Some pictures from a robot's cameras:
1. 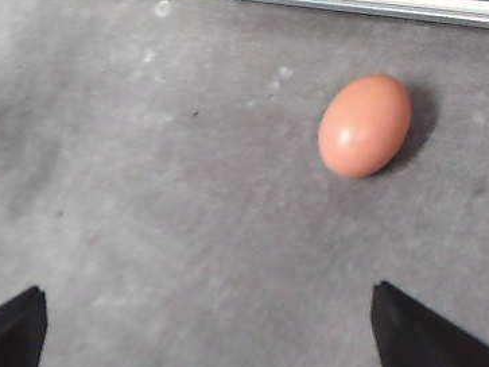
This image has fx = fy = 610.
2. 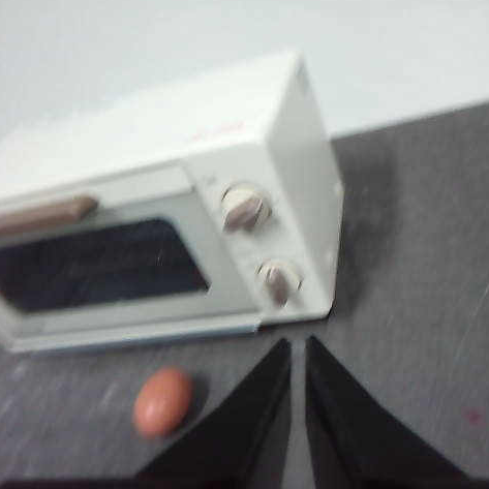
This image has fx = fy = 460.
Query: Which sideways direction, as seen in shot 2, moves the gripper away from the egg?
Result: right
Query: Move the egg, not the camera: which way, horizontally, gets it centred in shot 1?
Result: left
